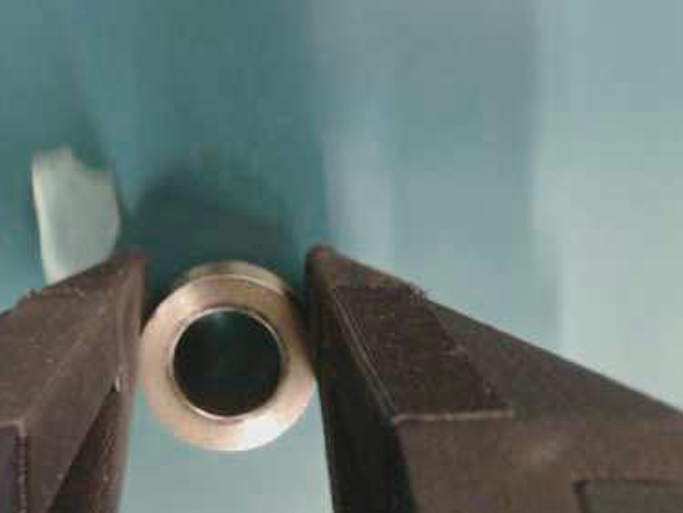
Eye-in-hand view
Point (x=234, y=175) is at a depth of seventeen centimetres.
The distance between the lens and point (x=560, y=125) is seventeen centimetres.
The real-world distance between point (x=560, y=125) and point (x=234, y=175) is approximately five centimetres.
